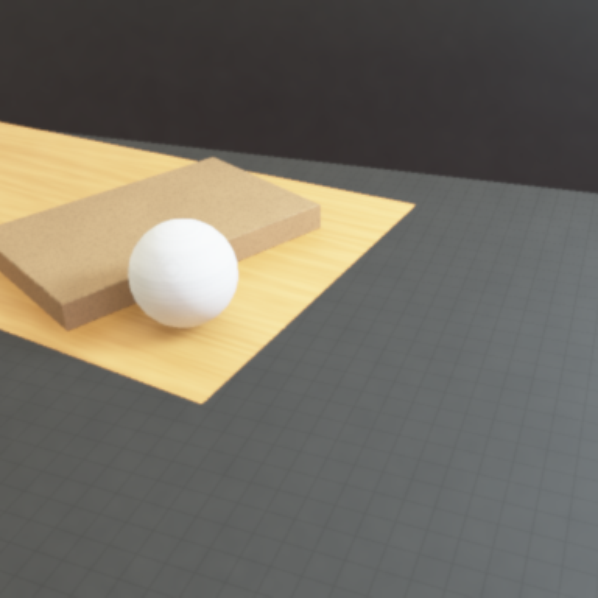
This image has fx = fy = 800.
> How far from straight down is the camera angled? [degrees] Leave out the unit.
59
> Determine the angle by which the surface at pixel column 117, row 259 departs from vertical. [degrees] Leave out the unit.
90
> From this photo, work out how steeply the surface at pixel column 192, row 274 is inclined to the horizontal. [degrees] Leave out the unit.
64
